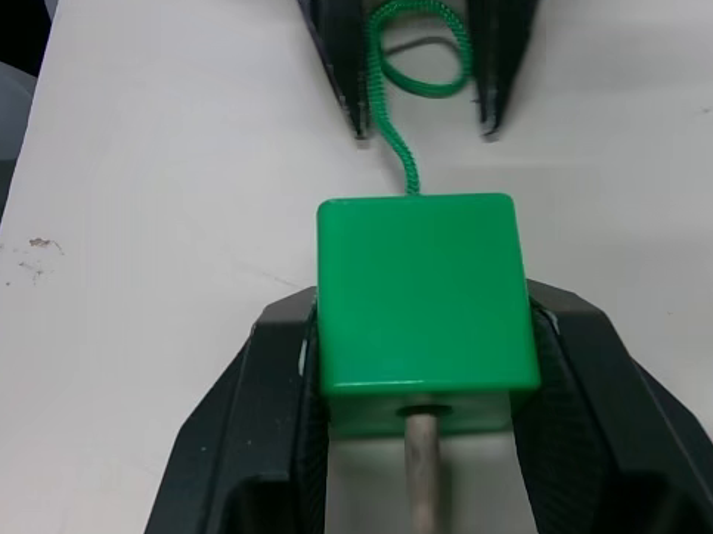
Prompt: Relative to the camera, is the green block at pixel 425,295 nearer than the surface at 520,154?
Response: Yes

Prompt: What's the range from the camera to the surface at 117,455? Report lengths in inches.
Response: I'd estimate 4 inches.

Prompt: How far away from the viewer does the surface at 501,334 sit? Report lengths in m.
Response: The surface at 501,334 sits about 0.07 meters away.

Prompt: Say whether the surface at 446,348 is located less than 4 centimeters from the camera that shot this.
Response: No

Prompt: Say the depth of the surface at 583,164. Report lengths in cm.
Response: Estimated at 12 centimeters.

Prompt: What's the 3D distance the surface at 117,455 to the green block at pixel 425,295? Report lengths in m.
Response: Just about 0.06 meters.

